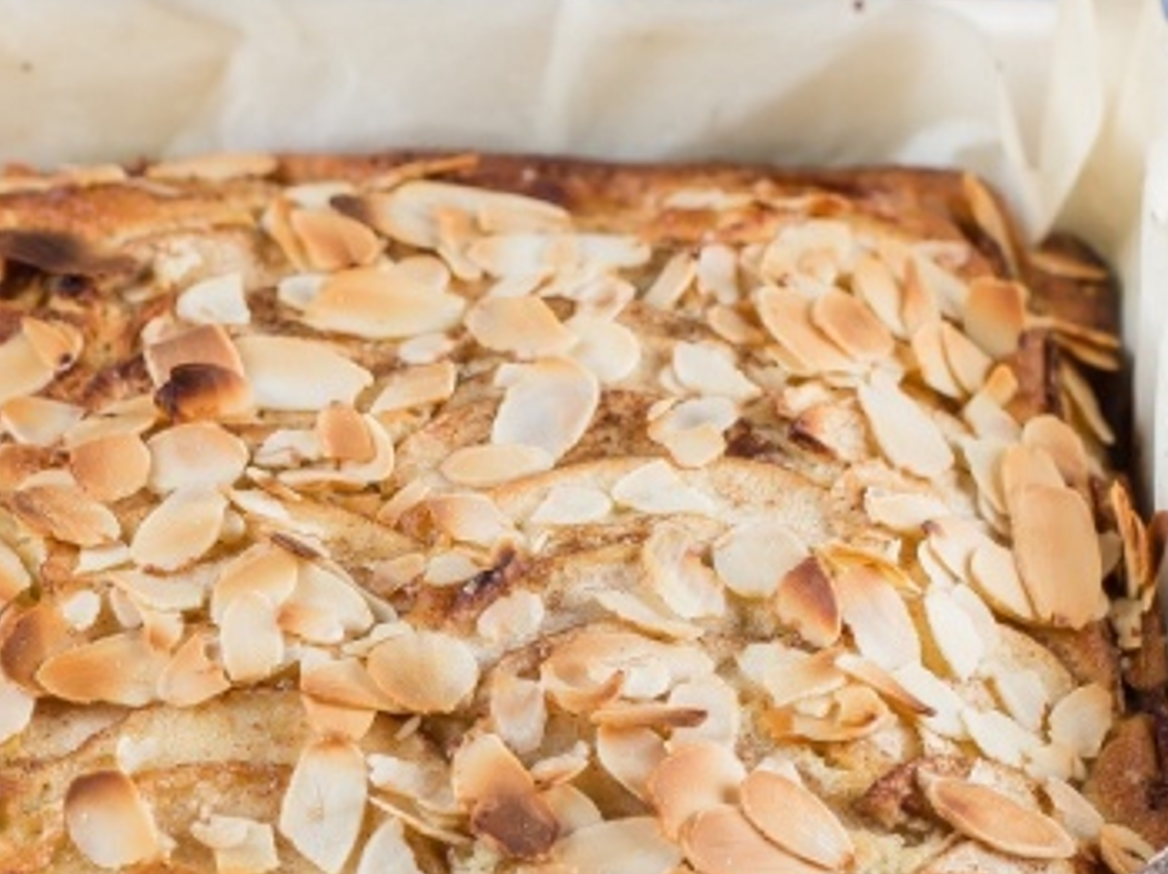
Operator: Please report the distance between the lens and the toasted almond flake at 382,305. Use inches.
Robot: 22.0
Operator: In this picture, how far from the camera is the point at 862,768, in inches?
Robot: 19.8
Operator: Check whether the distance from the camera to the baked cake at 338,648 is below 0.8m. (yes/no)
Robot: Yes.
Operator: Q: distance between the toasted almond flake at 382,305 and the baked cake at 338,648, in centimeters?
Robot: 6.8
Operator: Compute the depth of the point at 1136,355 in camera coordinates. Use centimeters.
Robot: 57.8
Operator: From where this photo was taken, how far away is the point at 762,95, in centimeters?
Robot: 61.1
